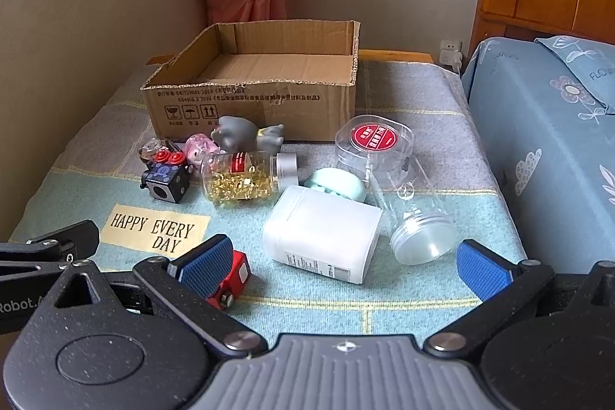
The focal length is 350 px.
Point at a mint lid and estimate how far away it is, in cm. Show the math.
Location: (335, 184)
Opposite edges: (311, 175), (365, 190)
Span in pixels = √((365 − 311)² + (190 − 175)²) = 56 px
Physical span ≈ 5.4 cm
Distance = focal length × physical span ÷ span in pixels = 350 × 5.4 ÷ 56 = 33.8 cm
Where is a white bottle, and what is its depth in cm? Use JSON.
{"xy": [322, 234], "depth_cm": 25.6}
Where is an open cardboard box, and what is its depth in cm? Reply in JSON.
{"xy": [249, 105], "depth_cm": 36.6}
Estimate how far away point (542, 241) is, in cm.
62.4
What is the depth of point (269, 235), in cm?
25.7
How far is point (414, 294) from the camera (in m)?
0.259
